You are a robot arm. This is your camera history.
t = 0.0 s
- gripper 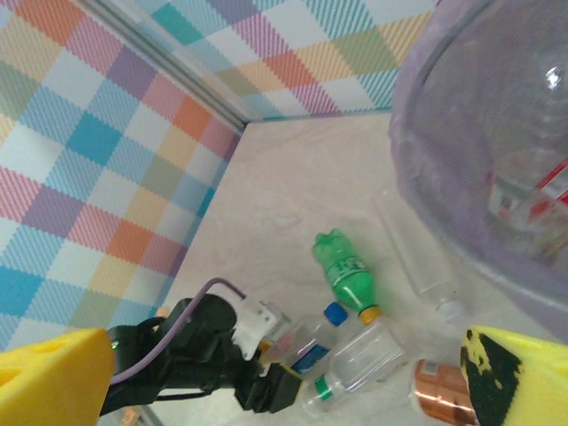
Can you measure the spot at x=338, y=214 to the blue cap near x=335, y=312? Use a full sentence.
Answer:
distance from the spot at x=338, y=214 to the blue cap near x=335, y=312 is roughly 7.4 inches
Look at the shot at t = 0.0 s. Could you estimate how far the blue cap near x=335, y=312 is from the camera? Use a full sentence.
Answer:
The distance from the camera to the blue cap near x=335, y=312 is 19.6 inches.
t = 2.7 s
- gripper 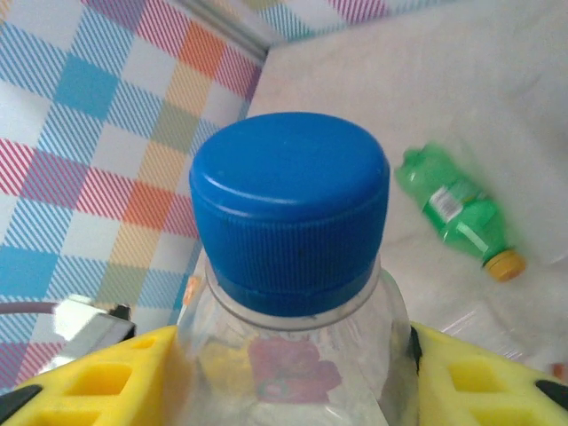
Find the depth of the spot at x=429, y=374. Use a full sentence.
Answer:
The distance from the camera to the spot at x=429, y=374 is 2.7 inches.
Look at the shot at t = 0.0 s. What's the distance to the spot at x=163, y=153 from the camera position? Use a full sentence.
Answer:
From the look of it, the spot at x=163, y=153 is 33.8 inches from the camera.
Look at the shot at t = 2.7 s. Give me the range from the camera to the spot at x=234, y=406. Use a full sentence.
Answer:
Relative to the camera, the spot at x=234, y=406 sits at a depth of 2.5 inches.
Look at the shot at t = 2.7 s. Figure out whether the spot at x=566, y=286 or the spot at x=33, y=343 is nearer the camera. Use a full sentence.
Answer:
Between the spot at x=33, y=343 and the spot at x=566, y=286, the one closer to the camera is the spot at x=566, y=286.
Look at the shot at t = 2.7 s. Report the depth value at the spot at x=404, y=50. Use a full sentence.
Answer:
Looking through the camera, the spot at x=404, y=50 is about 19.5 inches away.
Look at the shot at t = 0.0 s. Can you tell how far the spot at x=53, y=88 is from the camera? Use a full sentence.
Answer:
The camera sees the spot at x=53, y=88 at a depth of 26.9 inches.
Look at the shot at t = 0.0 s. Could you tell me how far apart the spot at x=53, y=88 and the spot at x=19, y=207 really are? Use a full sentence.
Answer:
distance from the spot at x=53, y=88 to the spot at x=19, y=207 is roughly 9.6 inches
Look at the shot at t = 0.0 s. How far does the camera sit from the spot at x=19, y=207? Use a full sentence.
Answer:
The camera is separated from the spot at x=19, y=207 by 26.4 inches.
